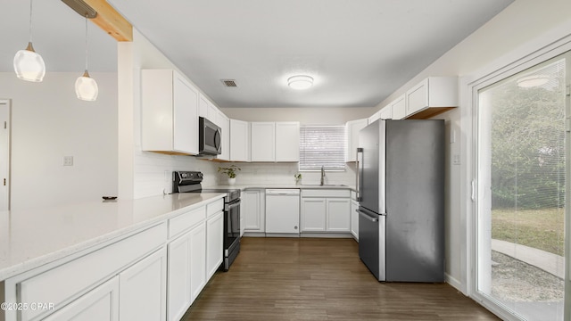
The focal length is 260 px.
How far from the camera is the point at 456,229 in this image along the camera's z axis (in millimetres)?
2623

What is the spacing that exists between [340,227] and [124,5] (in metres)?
4.12

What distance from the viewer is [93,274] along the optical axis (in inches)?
40.1

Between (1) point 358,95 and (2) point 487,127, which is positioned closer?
(2) point 487,127

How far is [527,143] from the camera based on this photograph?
193cm

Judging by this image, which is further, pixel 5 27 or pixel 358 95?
pixel 358 95

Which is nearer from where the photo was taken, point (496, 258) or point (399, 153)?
point (496, 258)

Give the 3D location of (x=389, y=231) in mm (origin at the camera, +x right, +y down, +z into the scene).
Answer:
(1099, 750, 2748)

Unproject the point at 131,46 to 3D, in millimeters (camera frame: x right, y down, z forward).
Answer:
(-1406, -1039, 2373)

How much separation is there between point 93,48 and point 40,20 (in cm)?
55

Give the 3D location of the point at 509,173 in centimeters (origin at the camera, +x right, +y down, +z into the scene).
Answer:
(180, 10, 209)

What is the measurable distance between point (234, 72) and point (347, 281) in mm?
2894

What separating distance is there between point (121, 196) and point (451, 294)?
10.5 ft

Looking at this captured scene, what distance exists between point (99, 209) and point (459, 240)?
122 inches

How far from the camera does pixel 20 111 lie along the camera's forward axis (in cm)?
342

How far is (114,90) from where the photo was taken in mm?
3512

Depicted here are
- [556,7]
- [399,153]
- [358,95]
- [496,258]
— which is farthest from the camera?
[358,95]

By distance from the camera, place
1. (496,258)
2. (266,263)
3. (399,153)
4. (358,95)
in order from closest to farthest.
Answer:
(496,258) → (399,153) → (266,263) → (358,95)

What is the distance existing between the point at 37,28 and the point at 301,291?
3478 mm

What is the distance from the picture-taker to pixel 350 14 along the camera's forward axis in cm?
218

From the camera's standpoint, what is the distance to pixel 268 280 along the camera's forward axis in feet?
9.10

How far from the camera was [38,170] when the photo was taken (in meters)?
3.39

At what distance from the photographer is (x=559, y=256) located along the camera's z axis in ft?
5.52
